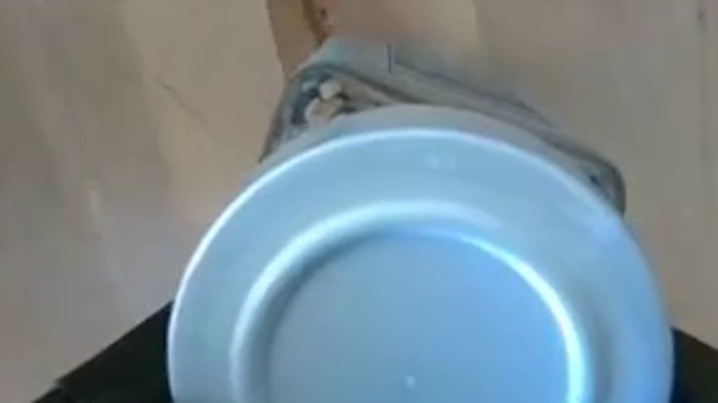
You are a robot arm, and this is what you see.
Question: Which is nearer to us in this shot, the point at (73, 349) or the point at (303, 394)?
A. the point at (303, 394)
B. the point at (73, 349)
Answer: A. the point at (303, 394)

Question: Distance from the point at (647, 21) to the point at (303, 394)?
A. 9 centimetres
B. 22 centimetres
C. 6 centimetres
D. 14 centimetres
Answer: D. 14 centimetres

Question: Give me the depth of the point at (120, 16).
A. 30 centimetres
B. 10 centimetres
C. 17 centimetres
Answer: C. 17 centimetres

